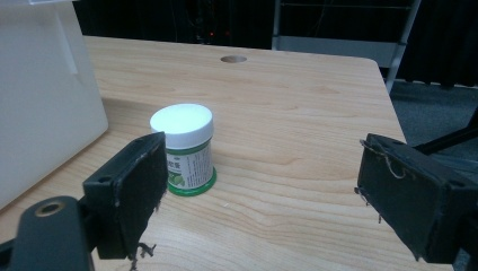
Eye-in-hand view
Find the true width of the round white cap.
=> 3.8 centimeters
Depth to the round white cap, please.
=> It's 15.8 centimeters away.
